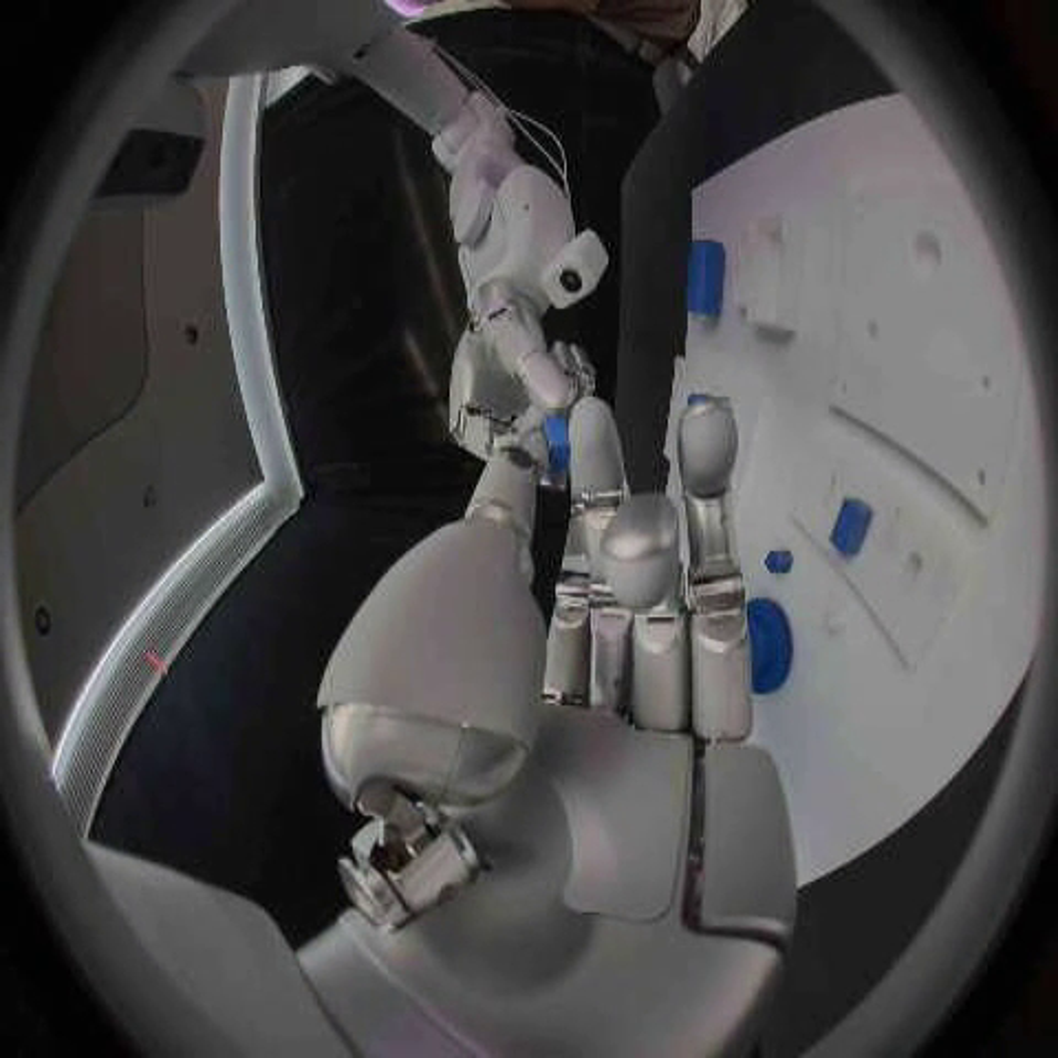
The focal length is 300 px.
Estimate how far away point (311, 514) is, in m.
1.380
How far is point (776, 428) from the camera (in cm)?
17.3
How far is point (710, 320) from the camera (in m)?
0.247
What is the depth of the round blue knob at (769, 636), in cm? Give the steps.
Actual size ≈ 5.8 cm
Endpoints: (767, 597), (774, 691)
Size in pixels = √((774 − 767)² + (691 − 597)²) = 94 px
Distance = focal length × actual size / size in pixels = 300 × 5.8 / 94 = 18.5 cm
